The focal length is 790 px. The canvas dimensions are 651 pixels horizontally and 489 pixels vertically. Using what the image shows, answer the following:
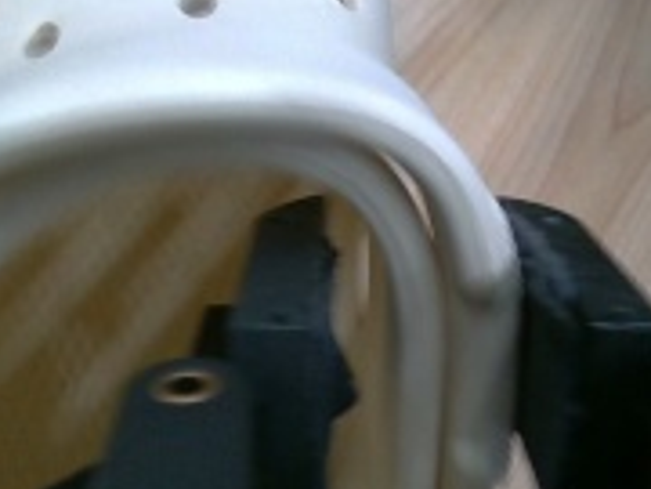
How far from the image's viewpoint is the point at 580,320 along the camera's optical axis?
79mm

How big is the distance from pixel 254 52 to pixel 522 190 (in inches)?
5.17

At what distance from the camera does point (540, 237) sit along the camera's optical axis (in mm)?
98

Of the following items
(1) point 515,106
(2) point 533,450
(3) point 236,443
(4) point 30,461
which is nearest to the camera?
(3) point 236,443

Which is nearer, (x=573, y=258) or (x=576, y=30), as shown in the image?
(x=573, y=258)

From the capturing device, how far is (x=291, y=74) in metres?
0.084

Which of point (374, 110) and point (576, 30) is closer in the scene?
point (374, 110)

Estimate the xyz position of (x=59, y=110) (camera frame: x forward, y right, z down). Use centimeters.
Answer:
(8.0, -2.7, -1.4)

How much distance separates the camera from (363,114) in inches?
3.31

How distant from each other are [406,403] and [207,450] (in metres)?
0.040

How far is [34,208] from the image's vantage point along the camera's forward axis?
90mm

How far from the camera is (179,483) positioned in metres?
0.061

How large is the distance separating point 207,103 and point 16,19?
0.035 meters

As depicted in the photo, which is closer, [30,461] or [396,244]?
[396,244]

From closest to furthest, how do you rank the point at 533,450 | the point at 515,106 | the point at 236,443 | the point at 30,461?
the point at 236,443 → the point at 533,450 → the point at 30,461 → the point at 515,106

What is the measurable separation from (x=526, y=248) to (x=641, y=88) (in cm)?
15.0

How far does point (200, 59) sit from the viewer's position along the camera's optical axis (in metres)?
0.085

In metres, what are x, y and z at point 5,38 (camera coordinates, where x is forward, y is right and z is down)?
(0.099, -0.040, -0.026)

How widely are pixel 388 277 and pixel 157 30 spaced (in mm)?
40

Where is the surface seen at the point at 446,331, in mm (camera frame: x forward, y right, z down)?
(96, 15, 11)

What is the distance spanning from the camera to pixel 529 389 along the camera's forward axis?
91mm

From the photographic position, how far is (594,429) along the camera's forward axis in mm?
79
